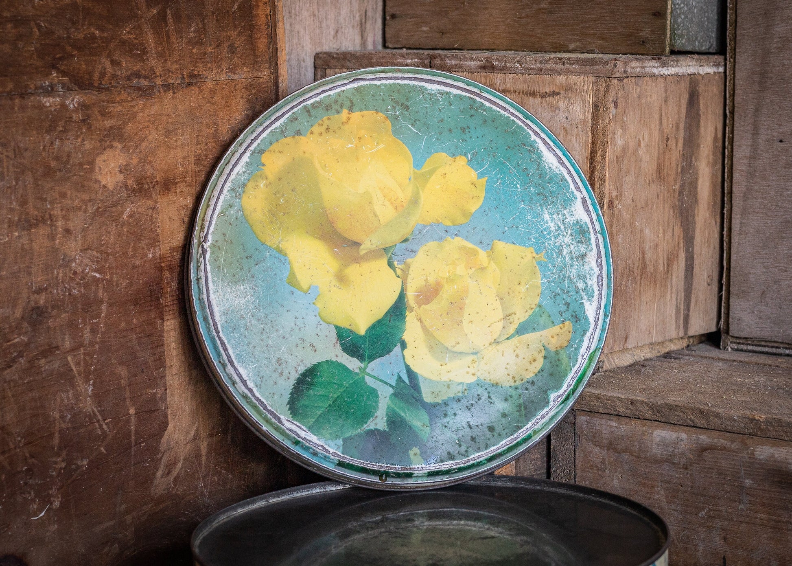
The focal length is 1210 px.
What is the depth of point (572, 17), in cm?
73.4
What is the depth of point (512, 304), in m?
0.641
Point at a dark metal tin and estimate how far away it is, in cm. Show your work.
Pixel: (437, 527)
Opposite edges: (195, 531), (667, 527)
Size in the image = √((667 − 195)² + (531 − 527)²) = 472 px
Physical size ≈ 23.0 cm
Distance from the camera = focal length × physical size ÷ size in the image = 1210 × 23.0 ÷ 472 = 59.0 cm
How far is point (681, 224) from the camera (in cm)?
75.4
